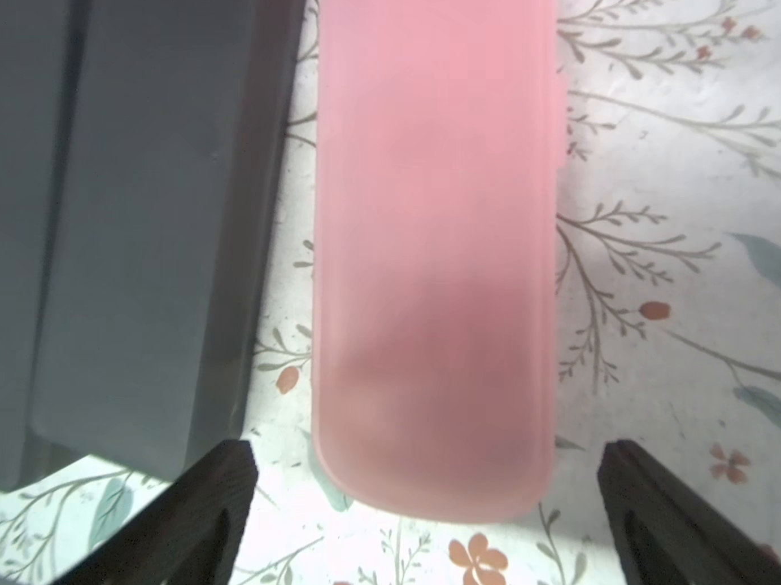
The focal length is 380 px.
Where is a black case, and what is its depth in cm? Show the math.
Position in the image: (162, 244)
Endpoints: (67, 172), (273, 202)
Size in pixels = sqrt((273 - 67)^2 + (202 - 172)^2) = 208 px
Real size ≈ 7.3 cm
Distance = focal length * real size / size in pixels = 380 * 7.3 / 208 = 13.3 cm
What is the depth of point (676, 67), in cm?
11.8
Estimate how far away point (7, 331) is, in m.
0.14
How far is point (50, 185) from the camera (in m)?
0.14
